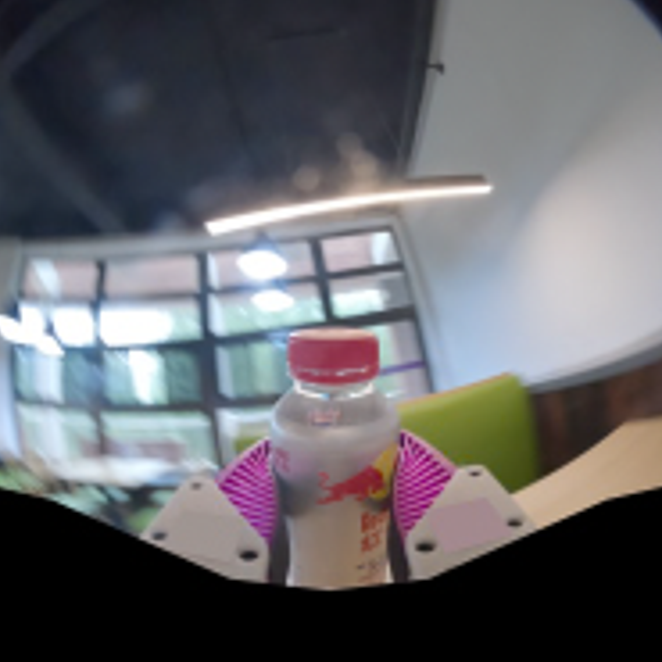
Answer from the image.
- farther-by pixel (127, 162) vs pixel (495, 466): 0.91 metres.
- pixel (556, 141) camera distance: 0.90 metres.
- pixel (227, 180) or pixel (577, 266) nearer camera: Pixel (577, 266).
